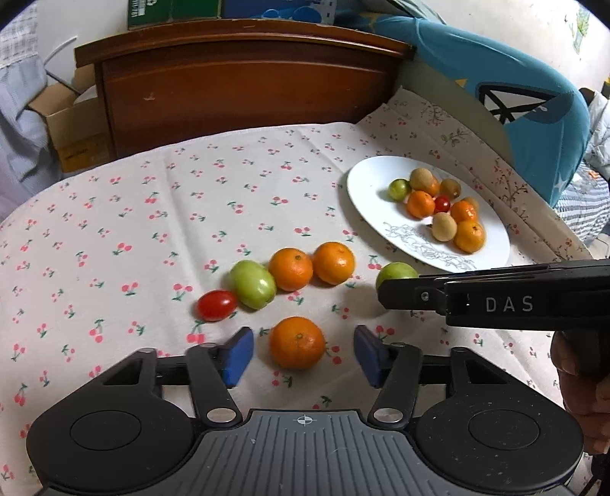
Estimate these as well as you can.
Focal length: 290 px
is a 10 mm opening between the fingers too small for the orange at [297, 343]?
Yes
Is a finger opening of 34 mm wide enough for the red tomato at [219, 303]?
Yes
Does the green fruit at [255, 288] come in wider than 44 mm?
No
